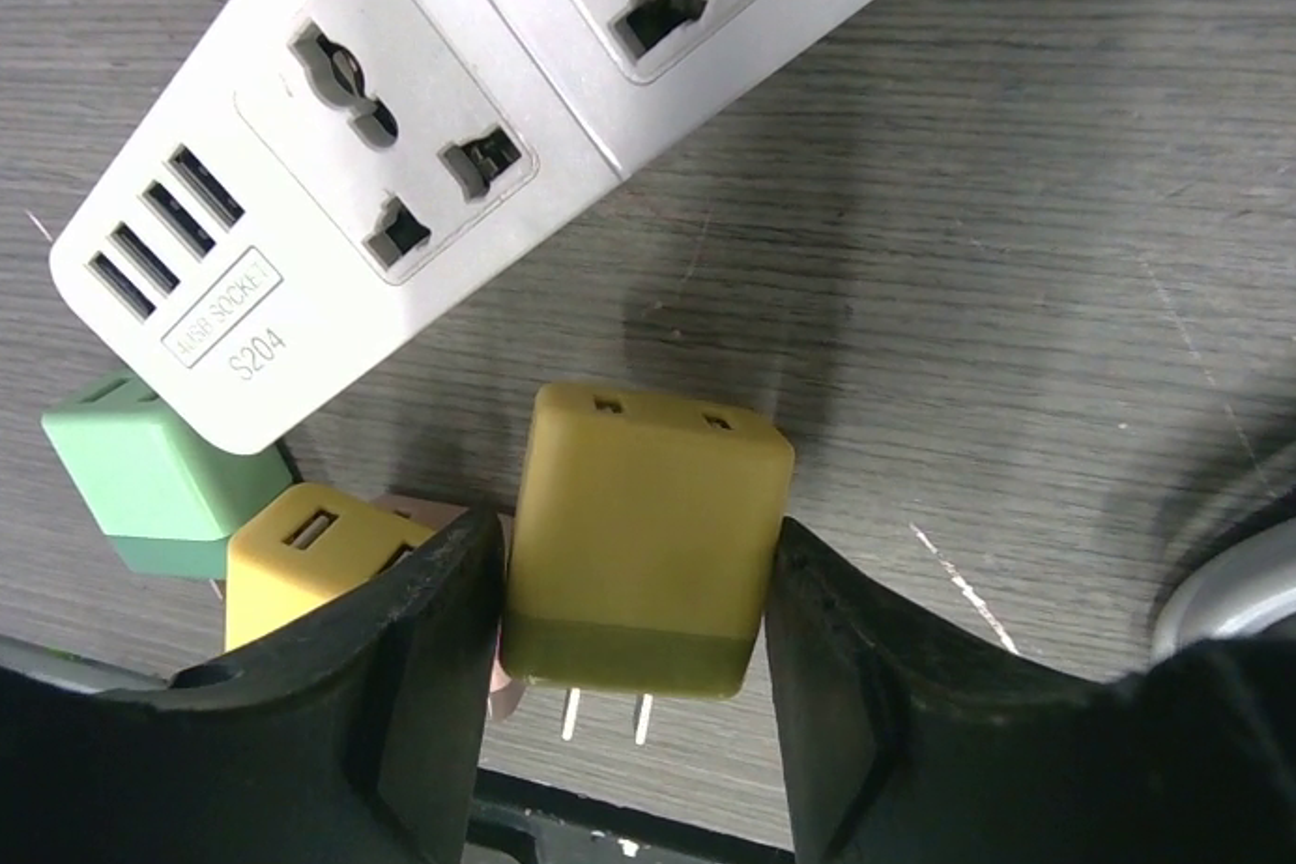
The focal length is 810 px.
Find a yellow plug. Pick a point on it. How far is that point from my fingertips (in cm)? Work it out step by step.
Where the fingertips would meet: pixel (627, 530), depth ≈ 14.9 cm
Yellow plug: pixel (655, 479), depth ≈ 12.1 cm
Forward = object depth - fingertip depth = 12.1 - 14.9 = -2.8 cm
Right of the fingertips ≈ 0.5 cm
Down from the fingertips ≈ -1.1 cm
Total distance = √(forward² + right² + down²) = √((-2.8)² + 0.5² + (-1.1)²) = 3.0 cm
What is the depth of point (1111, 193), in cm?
11.5
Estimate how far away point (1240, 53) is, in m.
0.102
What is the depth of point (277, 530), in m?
0.149
